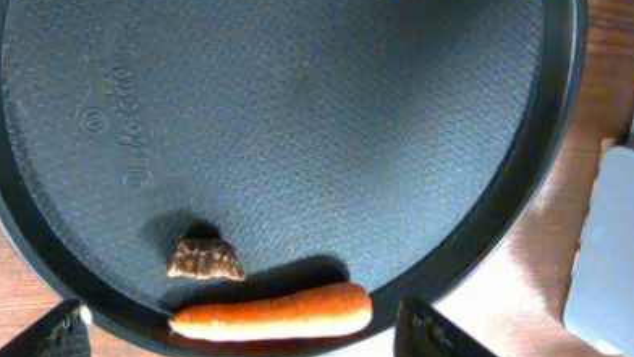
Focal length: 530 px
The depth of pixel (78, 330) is 88 mm.
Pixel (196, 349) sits 331 mm from the camera.
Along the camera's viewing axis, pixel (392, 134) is 345 mm out.
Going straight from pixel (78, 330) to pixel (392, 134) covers 277 mm.
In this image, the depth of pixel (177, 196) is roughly 306 mm.
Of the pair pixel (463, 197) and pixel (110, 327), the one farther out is pixel (463, 197).
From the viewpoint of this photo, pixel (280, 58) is 297 mm away.
